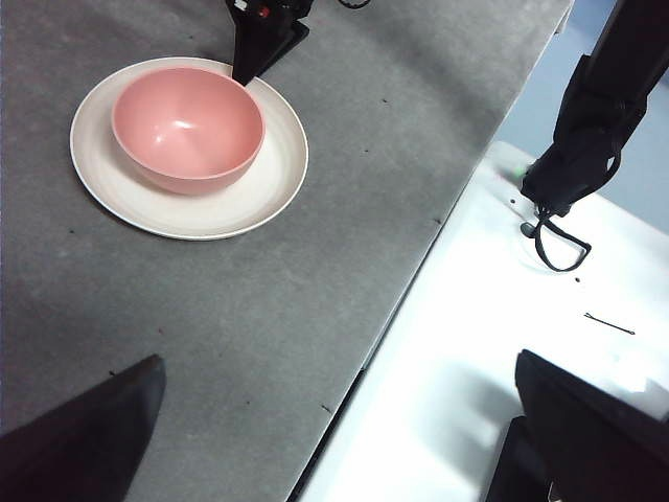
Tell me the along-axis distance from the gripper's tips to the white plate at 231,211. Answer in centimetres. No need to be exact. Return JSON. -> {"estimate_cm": 30}
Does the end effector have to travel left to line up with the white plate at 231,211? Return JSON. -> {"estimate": true}
